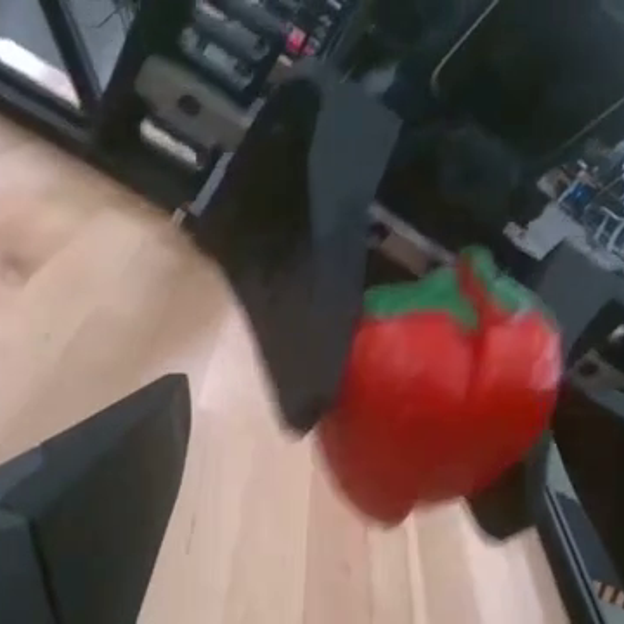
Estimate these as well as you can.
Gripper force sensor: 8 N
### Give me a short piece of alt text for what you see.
Dark gripper fingers and a red, green-topped object over a pale wooden surface.

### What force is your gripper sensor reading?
My gripper force sensor reads 8 N.

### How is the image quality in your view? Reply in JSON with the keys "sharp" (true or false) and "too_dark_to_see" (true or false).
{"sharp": false, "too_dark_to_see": false}

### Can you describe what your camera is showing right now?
A red, pepper-like object with a green top is held up by dark gripper fingers above a light wooden surface, with dark equipment and clutter behind it.

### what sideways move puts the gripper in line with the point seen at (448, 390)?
right by 1.4 cm

